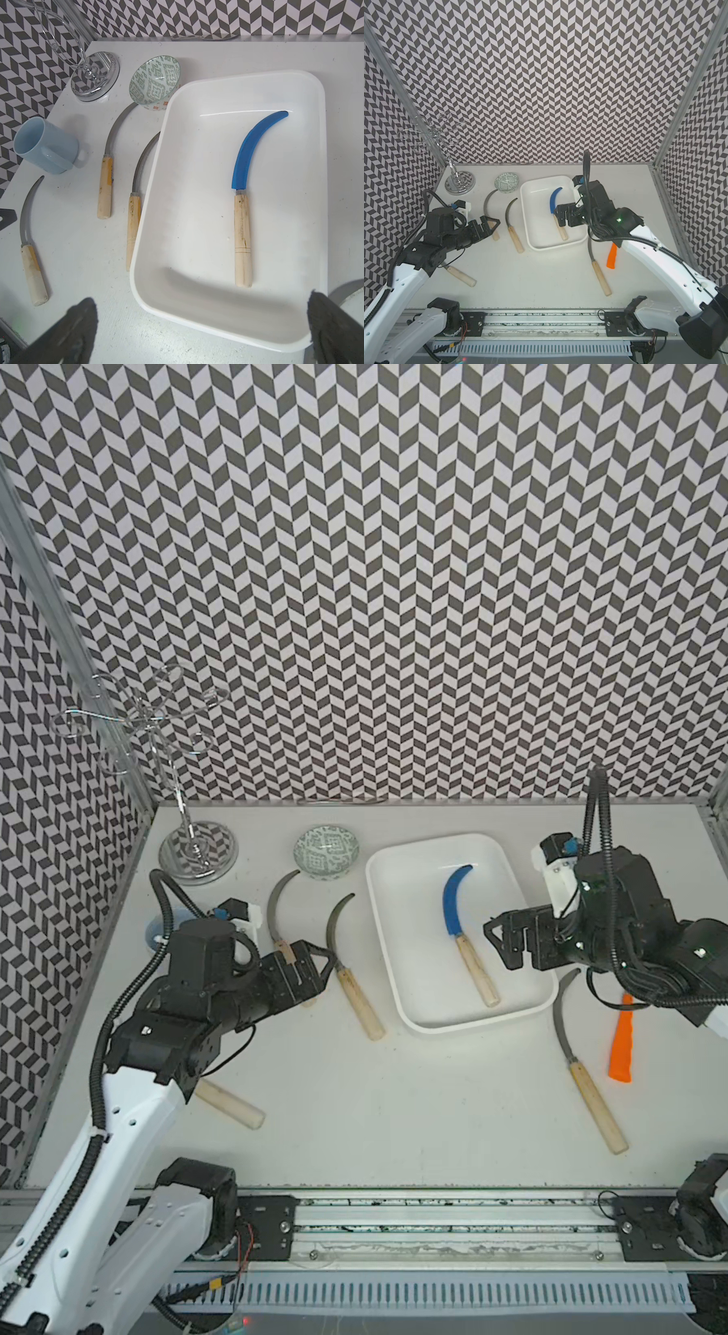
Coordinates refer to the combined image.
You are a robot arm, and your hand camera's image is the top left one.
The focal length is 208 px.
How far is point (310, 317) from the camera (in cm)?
8.5
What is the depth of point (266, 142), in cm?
36.7
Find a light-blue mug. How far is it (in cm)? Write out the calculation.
Location: (46, 147)
Opposite edges: (35, 165), (58, 127)
Span in pixels = sqrt((58 - 35)**2 + (165 - 127)**2) = 44 px
True span ~ 9.7 cm
Depth = focal length * true span / span in pixels = 208 * 9.7 / 44 = 45.9 cm
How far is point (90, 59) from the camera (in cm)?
61.0
